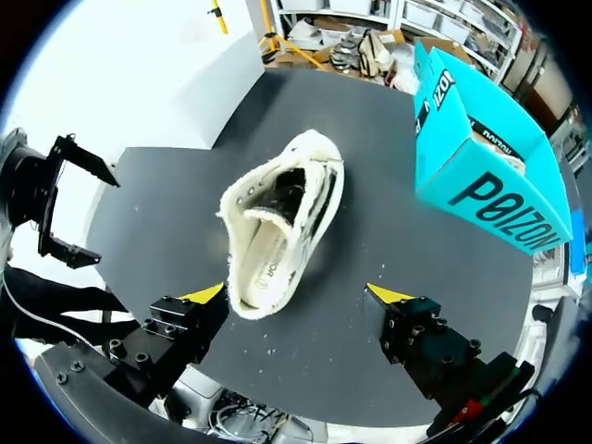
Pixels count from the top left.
Q: Of the two, point 154,312 and the shoe @ 277,222, which is closest to the camera?
[A] the shoe @ 277,222 [B] point 154,312
A: [B]
Q: Of the two, point 192,262 and point 363,369, which is closest to the camera?
[A] point 363,369 [B] point 192,262
A: [A]
Q: Of the two, point 395,201 and point 368,121, which is closest to the camera?
[A] point 395,201 [B] point 368,121
A: [A]
Q: Of the two, point 407,159 and point 253,81, which is closest to the camera?
[A] point 407,159 [B] point 253,81
A: [A]
Q: What's the as-the-crow-flies distance from point 154,312 to the shoe @ 277,222?
[A] 136 millimetres [B] 72 millimetres
A: [A]
